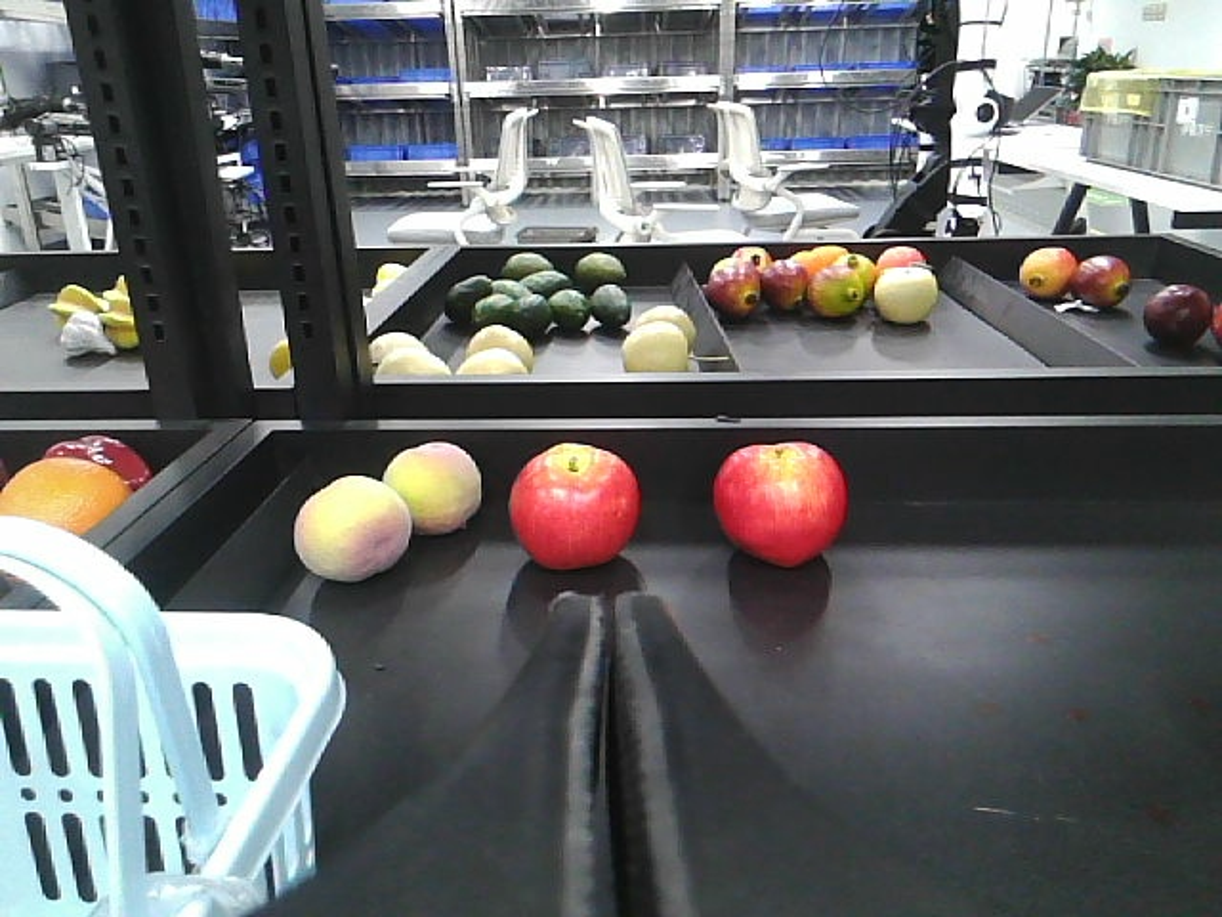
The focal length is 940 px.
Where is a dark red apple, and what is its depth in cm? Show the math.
Position in the image: (778, 491)
Endpoints: (715, 504), (846, 504)
Size in the image = 846 - 715 = 131 px
Physical size ≈ 9.5 cm
Distance = focal length · physical size / size in the image = 940 · 9.5 / 131 = 68.2 cm
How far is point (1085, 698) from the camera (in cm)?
55.2
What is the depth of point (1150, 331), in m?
1.181
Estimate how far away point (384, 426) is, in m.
0.817
